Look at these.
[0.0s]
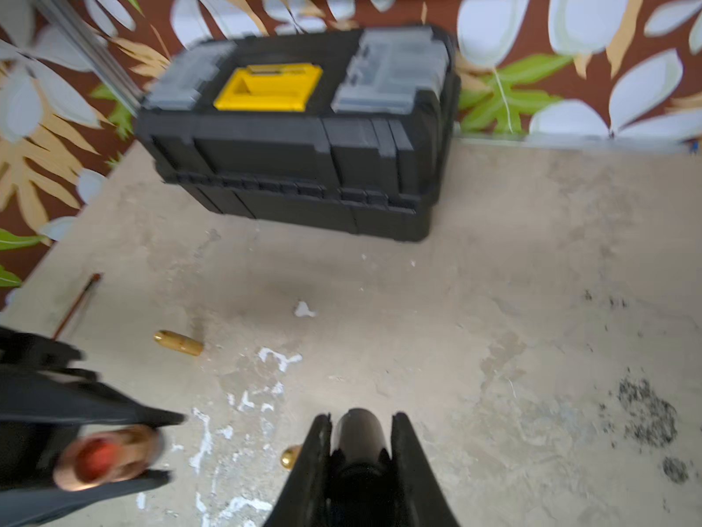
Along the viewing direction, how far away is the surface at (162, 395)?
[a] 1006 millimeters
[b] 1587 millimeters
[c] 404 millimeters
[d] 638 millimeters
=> c
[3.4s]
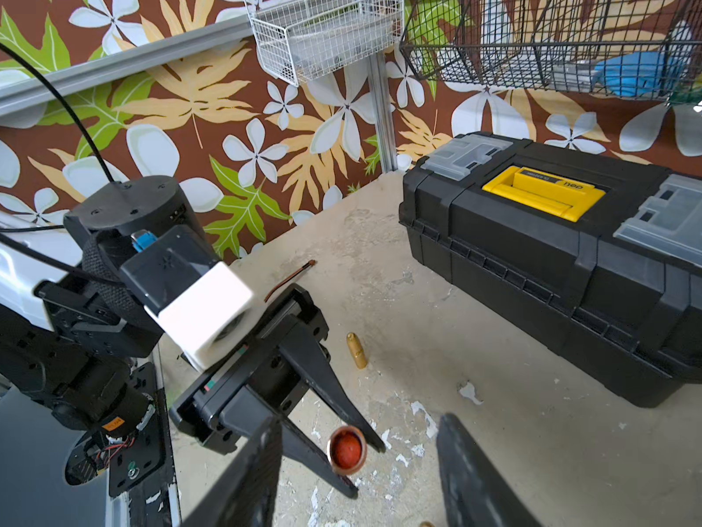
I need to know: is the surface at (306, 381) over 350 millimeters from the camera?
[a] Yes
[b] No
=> b
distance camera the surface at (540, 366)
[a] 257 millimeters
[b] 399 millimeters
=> b
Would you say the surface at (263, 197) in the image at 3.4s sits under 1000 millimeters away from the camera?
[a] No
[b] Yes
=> b
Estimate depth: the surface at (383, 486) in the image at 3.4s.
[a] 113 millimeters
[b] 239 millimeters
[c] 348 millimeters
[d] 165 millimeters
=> c
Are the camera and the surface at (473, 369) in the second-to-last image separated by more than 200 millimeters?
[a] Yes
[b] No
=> a
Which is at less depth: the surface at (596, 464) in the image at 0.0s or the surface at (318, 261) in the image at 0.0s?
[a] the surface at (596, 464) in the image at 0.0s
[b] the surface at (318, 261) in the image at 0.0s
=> a
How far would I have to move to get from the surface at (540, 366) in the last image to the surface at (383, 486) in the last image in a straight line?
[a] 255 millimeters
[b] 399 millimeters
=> a
